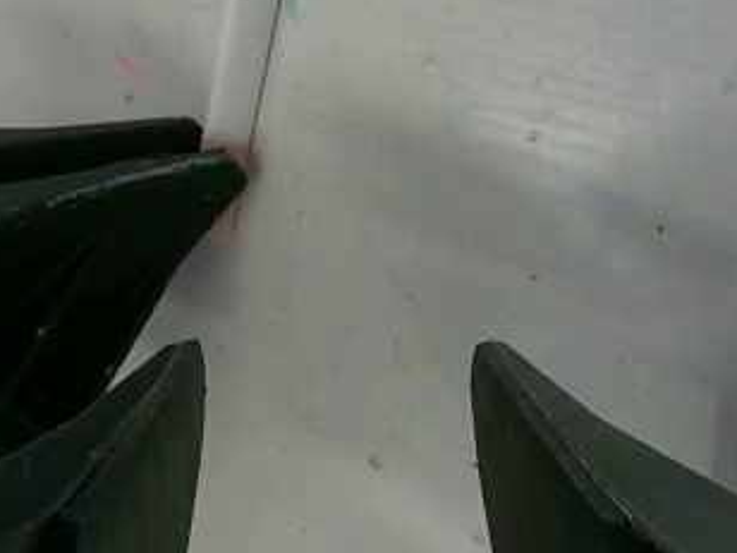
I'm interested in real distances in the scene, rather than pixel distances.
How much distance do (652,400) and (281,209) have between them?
0.337 ft

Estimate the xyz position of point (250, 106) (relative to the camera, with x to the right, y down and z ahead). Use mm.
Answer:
(-31, -44, 241)

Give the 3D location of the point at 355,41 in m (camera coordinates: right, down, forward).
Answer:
(-0.003, -0.055, 0.217)

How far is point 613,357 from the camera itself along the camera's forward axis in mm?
201

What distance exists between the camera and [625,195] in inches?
7.45

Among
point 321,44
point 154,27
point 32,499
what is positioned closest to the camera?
point 32,499

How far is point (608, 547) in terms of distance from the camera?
7.8 centimetres

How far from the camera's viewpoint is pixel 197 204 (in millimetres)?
228

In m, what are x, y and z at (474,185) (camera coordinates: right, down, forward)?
(0.023, -0.020, 0.209)

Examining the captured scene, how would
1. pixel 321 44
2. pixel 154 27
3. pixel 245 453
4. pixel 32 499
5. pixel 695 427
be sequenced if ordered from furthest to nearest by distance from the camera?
pixel 245 453 > pixel 154 27 > pixel 321 44 > pixel 695 427 > pixel 32 499

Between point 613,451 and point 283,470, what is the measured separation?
0.592 feet

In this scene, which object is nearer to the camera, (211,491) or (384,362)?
(384,362)

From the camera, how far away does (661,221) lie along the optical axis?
187 millimetres

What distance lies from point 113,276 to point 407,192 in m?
0.072

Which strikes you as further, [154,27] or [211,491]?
[211,491]

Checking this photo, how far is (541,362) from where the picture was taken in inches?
8.32

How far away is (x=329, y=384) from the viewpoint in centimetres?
25.1

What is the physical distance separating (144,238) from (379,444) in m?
0.080

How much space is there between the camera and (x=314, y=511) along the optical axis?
267mm

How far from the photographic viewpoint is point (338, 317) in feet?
0.797

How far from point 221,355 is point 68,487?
0.184m

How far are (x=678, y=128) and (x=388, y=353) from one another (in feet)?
0.300

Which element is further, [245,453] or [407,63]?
[245,453]
